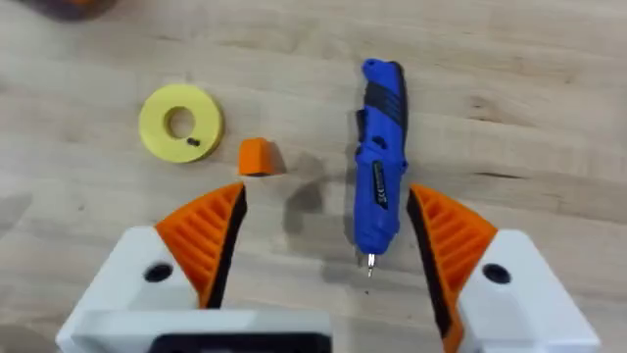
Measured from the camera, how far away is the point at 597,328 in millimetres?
397

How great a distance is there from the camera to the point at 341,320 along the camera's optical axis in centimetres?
40.2

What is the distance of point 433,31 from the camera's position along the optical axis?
1.349 ft

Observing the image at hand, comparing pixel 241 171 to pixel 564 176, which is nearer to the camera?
pixel 241 171

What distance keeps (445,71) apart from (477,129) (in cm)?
7.7

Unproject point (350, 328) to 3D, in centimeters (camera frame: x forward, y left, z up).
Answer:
(40.1, -3.7, -17.7)

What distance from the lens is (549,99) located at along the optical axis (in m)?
0.41

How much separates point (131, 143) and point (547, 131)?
0.47 meters

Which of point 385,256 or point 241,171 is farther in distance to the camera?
point 385,256

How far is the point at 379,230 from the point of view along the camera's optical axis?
360 mm

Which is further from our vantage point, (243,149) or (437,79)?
(437,79)

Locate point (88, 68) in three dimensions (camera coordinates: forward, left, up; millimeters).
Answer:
(414, 265, 119)

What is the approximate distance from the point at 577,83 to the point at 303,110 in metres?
0.31

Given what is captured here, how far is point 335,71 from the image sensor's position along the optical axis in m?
0.41

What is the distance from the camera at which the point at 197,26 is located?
415mm

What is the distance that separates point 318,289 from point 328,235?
0.06m

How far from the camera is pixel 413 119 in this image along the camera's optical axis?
0.41 meters

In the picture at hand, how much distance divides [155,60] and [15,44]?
16.6cm

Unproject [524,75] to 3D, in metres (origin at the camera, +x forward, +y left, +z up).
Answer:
(0.408, -0.236, 0.108)

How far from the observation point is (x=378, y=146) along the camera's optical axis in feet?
1.21

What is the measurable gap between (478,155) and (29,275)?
52.8 centimetres
